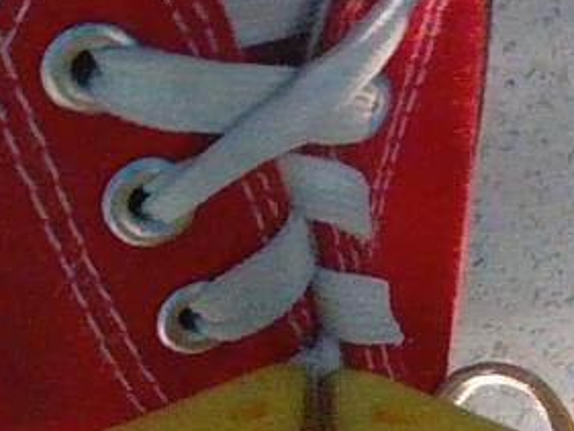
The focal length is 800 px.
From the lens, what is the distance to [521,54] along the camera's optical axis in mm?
165

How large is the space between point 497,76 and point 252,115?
0.095m

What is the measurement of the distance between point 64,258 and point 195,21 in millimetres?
29

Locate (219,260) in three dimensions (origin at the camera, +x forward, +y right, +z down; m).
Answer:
(0.089, -0.007, 0.005)

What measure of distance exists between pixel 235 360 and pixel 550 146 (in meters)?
0.114

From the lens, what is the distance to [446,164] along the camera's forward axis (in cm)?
11.9

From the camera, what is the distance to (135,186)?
0.082 m

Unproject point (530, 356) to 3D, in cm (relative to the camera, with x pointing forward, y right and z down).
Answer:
(21.0, 6.3, 3.6)

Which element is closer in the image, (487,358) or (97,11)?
(97,11)

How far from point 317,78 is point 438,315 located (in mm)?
56

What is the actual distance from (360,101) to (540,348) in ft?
0.452

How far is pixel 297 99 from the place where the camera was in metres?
0.085

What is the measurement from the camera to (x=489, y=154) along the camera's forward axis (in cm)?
17.2

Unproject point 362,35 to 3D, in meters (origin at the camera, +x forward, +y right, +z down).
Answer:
(0.088, 0.009, -0.020)

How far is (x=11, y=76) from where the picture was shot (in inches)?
2.93

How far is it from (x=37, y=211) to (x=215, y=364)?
1.08 inches

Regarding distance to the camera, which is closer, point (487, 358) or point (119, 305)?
point (119, 305)

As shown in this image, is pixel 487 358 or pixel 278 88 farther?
pixel 487 358

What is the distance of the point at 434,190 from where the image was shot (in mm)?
120

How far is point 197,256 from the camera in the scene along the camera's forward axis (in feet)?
0.289

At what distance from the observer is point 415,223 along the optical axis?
12.0 cm
